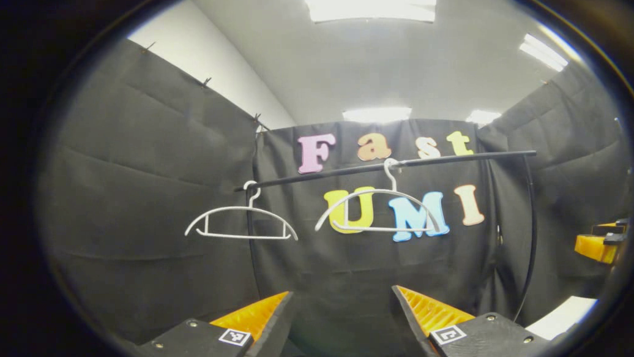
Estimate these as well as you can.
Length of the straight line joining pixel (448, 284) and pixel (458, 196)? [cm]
69.9
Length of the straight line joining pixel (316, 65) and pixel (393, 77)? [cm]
110.1
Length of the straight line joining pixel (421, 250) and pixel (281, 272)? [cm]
94.8
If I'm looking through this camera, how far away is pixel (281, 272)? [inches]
46.1
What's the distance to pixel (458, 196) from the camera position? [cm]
109.2
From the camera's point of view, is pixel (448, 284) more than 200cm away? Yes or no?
no
